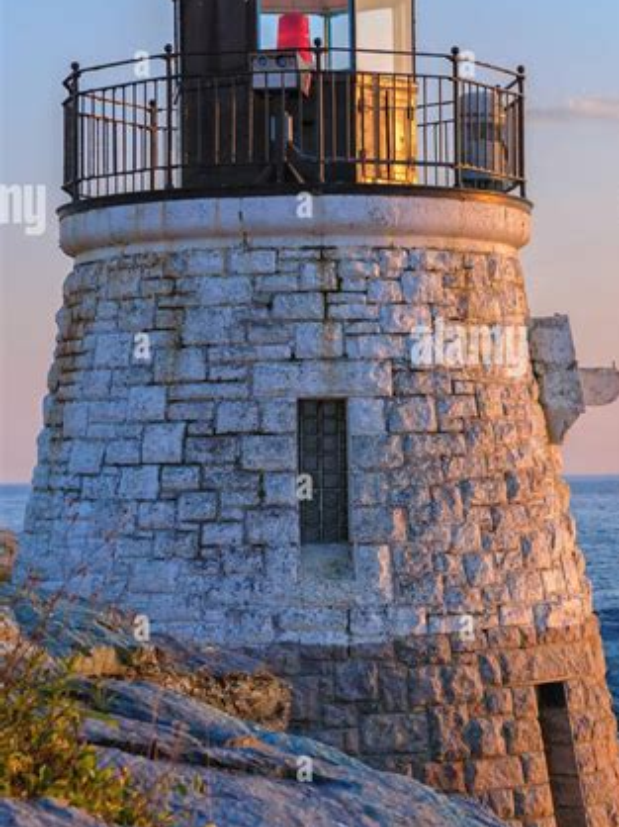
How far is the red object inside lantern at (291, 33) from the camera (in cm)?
1378.9
